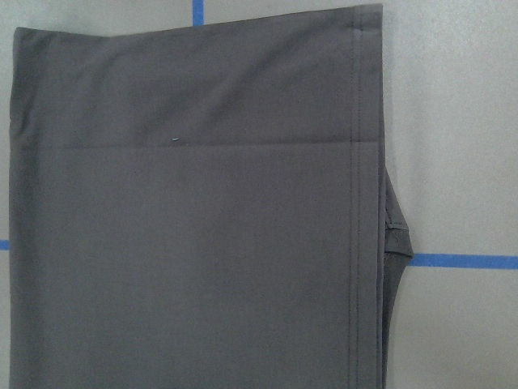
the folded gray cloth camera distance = 312 millimetres.
